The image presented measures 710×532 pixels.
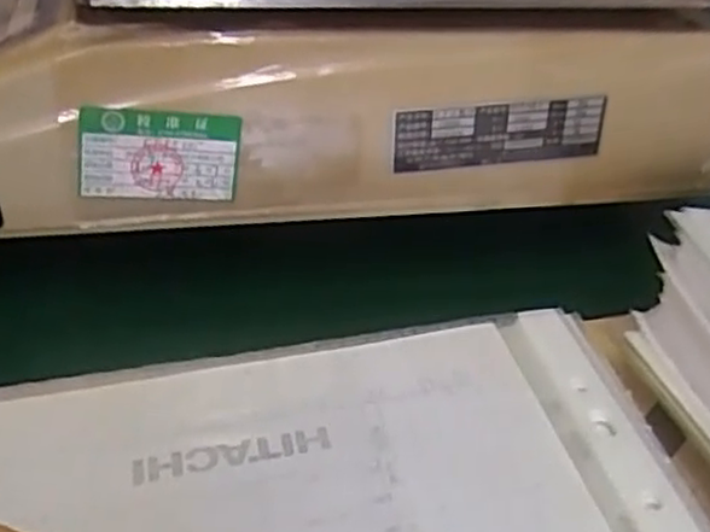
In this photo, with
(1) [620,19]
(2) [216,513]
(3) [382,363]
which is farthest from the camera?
(1) [620,19]

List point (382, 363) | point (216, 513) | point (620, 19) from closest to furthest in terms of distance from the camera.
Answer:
point (216, 513) < point (382, 363) < point (620, 19)

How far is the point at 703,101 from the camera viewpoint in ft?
0.975

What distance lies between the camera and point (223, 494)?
209 millimetres

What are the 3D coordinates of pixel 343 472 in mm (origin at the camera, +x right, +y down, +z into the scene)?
(-3, 50, 213)

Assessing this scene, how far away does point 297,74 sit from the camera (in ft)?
0.887

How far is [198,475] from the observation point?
21.2 cm

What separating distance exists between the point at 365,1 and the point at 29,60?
0.100 m

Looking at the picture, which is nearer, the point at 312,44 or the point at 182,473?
the point at 182,473

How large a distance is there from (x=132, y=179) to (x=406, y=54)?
9.5 centimetres

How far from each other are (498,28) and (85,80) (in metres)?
0.129

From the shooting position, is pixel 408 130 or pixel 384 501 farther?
pixel 408 130

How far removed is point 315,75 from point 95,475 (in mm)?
134

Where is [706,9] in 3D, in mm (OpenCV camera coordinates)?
(120, -87, 280)

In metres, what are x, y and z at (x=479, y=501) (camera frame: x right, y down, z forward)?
(0.030, 0.055, 0.207)

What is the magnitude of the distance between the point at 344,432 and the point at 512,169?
12.5 centimetres

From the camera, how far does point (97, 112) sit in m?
0.259

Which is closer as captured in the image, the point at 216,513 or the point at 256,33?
the point at 216,513

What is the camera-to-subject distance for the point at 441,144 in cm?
29.0

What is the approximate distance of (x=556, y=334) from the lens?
25.1cm

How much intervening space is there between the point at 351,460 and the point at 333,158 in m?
0.109

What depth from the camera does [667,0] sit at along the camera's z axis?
0.275m

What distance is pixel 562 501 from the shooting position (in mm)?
206
